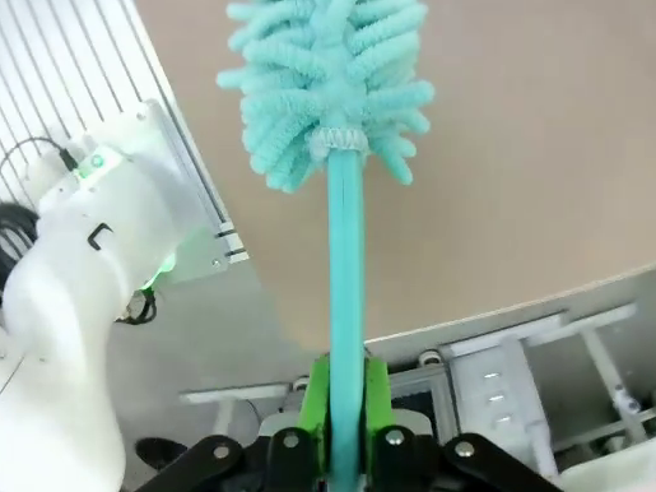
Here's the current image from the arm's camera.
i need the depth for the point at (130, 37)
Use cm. around 45.8 cm
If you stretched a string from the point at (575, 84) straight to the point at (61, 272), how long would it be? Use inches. around 18.5 in
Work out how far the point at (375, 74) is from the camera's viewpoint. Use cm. around 12.4 cm
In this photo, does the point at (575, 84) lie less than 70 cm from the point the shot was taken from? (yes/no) yes
